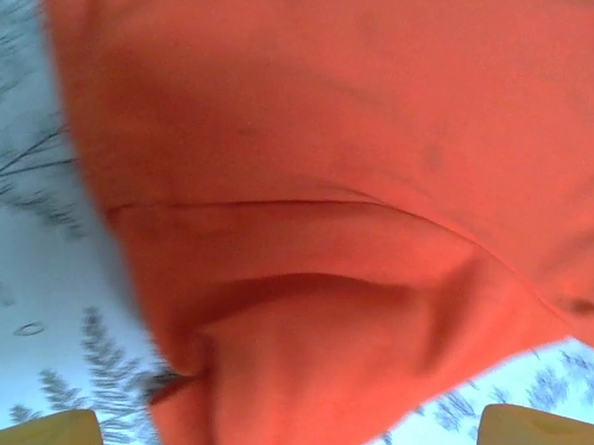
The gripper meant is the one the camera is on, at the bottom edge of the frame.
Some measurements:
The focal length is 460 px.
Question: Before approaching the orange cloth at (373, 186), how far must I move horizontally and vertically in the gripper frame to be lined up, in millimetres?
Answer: right 33; up 20

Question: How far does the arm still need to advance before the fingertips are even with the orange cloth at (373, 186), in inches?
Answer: 3.9

